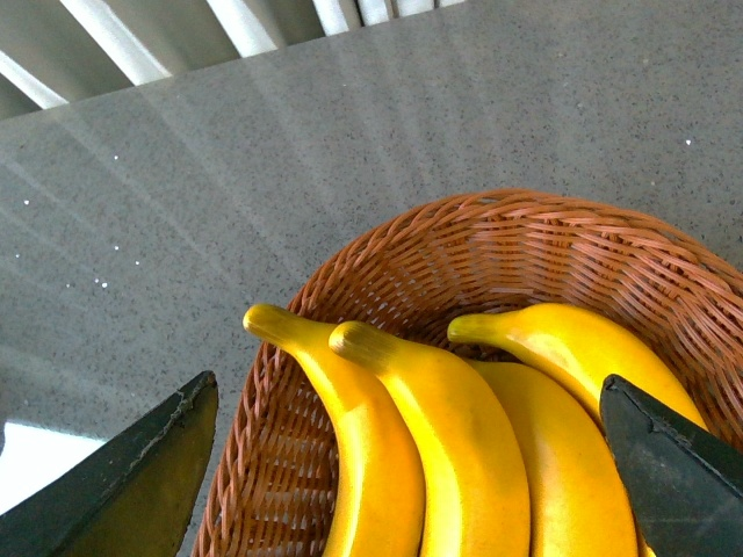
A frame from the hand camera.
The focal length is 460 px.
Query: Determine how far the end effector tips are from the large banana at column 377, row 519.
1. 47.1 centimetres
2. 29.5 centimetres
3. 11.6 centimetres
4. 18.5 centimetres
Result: 3
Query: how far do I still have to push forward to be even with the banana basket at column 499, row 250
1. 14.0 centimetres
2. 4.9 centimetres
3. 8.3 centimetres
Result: 1
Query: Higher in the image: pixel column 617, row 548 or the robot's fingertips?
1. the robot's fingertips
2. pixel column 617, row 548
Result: 1
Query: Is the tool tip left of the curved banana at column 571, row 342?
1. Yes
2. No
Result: 1
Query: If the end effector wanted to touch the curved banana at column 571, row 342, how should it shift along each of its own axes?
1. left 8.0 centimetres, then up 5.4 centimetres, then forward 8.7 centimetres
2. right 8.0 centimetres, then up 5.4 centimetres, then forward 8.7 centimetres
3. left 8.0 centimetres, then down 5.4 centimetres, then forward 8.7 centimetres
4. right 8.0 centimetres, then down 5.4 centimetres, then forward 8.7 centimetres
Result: 4
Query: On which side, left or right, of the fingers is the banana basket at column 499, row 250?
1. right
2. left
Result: 1
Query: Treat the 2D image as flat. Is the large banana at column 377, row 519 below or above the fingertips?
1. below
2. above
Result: 1
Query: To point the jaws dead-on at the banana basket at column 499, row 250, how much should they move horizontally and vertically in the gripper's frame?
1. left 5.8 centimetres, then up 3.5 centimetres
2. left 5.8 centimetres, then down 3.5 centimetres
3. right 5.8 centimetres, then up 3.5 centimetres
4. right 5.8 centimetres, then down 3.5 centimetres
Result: 4
